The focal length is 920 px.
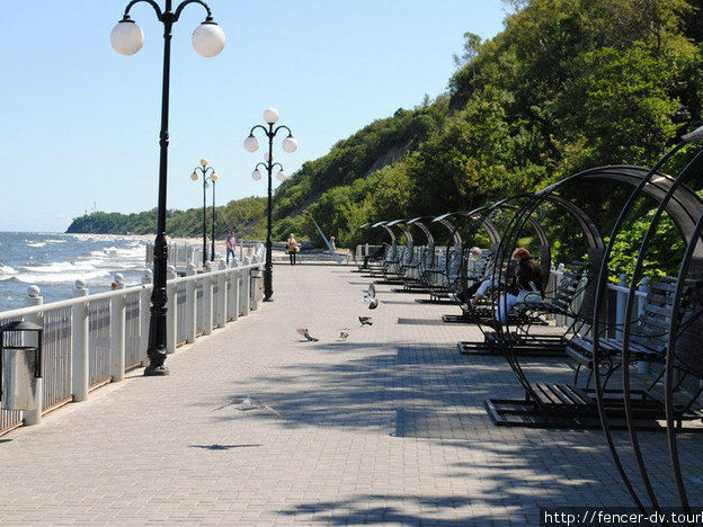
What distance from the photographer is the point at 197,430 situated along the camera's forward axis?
7819 millimetres

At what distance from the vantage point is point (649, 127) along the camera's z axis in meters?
32.9

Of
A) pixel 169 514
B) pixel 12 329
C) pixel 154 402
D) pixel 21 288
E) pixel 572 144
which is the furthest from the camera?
pixel 21 288

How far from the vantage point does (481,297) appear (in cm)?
1773

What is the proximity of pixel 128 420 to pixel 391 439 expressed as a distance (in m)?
2.51

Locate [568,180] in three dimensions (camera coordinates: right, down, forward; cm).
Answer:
(194, -74, 817)

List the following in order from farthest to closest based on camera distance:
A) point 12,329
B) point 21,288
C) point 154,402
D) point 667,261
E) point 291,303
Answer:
point 21,288 → point 291,303 → point 667,261 → point 154,402 → point 12,329

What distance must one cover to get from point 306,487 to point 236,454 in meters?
1.14

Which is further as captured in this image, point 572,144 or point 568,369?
point 572,144

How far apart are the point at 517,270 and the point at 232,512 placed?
34.7 ft

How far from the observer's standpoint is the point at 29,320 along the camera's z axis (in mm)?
7810

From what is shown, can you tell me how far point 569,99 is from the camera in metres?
41.2

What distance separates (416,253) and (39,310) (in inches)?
1184

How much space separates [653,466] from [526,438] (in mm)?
1244

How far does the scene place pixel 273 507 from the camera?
5.43 m

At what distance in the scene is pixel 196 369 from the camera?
11697 millimetres

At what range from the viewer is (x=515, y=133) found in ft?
231

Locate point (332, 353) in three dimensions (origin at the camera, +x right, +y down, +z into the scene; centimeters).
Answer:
(-27, 131, 1340)

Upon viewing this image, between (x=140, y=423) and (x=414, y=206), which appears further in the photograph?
(x=414, y=206)

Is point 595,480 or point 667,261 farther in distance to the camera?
point 667,261

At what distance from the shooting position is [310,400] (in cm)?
931

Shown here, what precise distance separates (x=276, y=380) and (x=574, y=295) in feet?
15.5

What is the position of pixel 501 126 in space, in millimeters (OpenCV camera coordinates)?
(11159, -10155, 67767)
